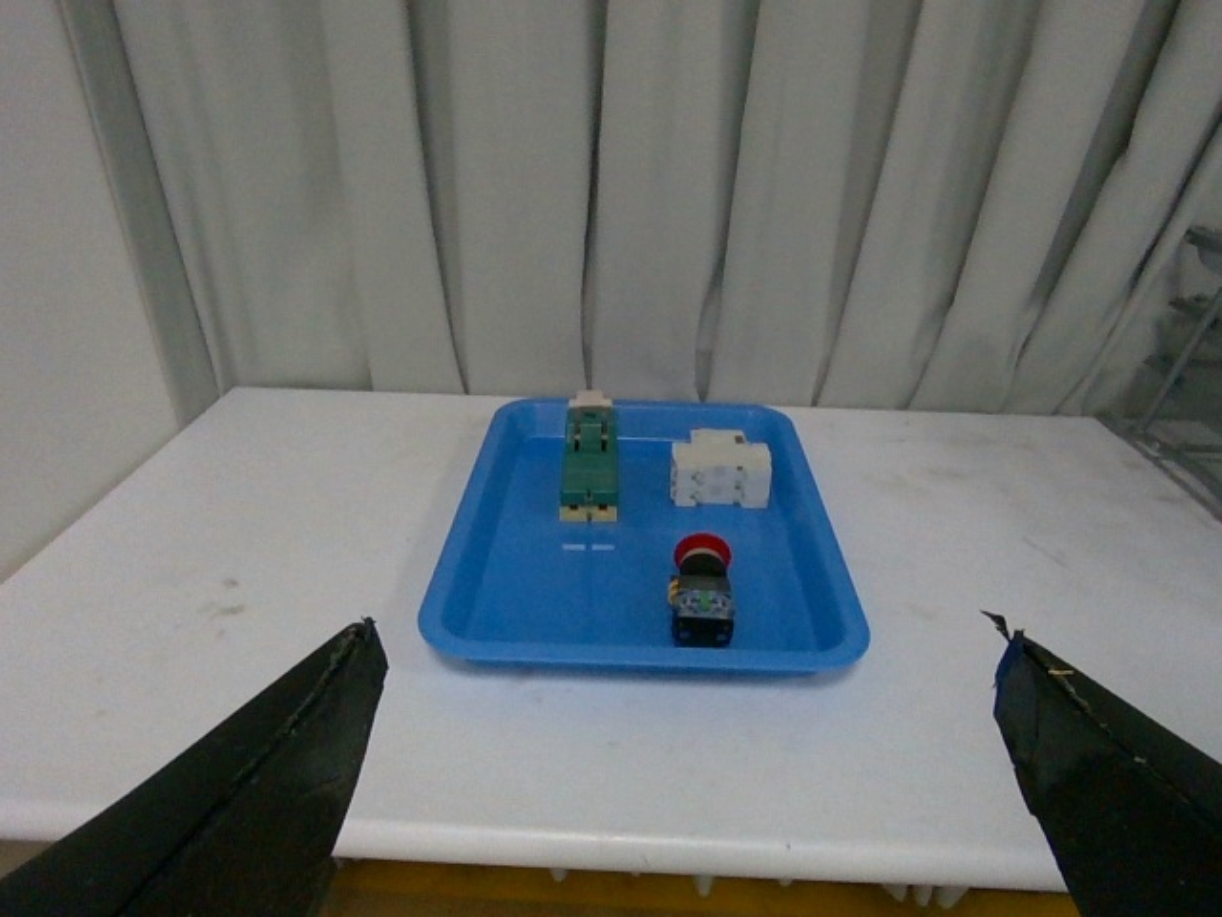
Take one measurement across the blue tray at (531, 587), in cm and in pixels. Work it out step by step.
Real span: about 25.7 cm
Edge pixels: (452, 530), (835, 542)
Span in the image = sqrt((835 - 452)^2 + (542 - 530)^2) = 383 px
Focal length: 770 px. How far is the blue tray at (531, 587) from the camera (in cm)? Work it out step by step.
Depth = focal length * real span / span in the image = 770 * 25.7 / 383 = 51.7 cm
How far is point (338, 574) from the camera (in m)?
0.52
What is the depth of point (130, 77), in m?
0.59
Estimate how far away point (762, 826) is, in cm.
36.5
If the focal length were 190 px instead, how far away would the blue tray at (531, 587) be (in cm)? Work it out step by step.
Depth = focal length * real span / span in the image = 190 * 25.7 / 383 = 12.7 cm
